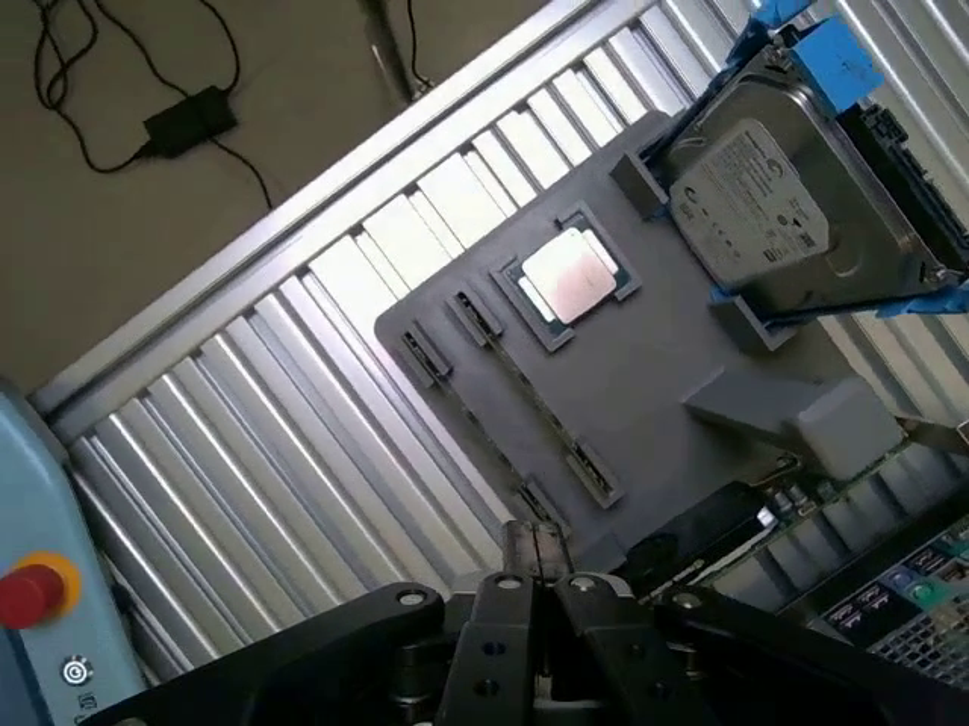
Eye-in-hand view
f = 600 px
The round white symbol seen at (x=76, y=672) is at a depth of 31.4 cm.
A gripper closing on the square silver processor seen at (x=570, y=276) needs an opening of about 4.9 cm.
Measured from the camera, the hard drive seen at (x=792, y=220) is 23.4 cm away.
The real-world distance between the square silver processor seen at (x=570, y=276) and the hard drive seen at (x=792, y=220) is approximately 11.7 cm.
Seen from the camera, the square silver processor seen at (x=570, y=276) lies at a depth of 32.4 cm.
